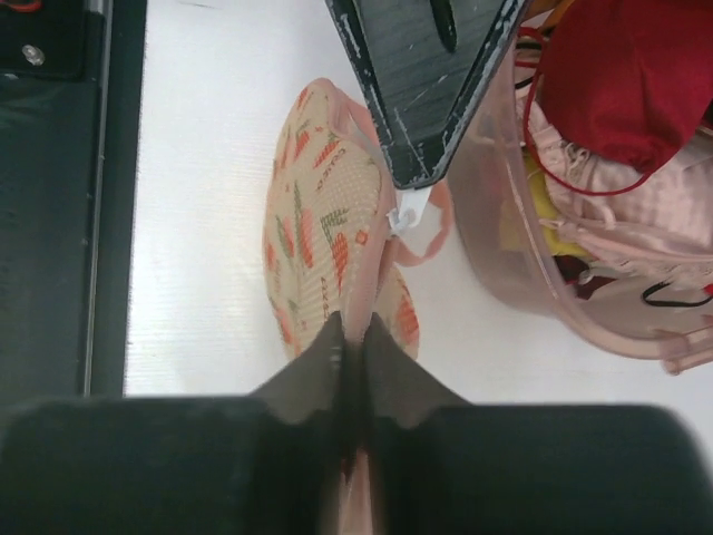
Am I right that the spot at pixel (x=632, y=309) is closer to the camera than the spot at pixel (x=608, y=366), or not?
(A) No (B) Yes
(B) Yes

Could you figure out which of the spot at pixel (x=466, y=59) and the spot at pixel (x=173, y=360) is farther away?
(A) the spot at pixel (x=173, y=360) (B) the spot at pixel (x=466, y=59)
(A) the spot at pixel (x=173, y=360)

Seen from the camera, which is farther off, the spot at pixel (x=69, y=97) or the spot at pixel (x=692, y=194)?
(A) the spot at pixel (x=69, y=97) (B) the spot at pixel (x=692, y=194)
(A) the spot at pixel (x=69, y=97)

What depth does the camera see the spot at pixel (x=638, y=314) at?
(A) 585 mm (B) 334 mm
(B) 334 mm

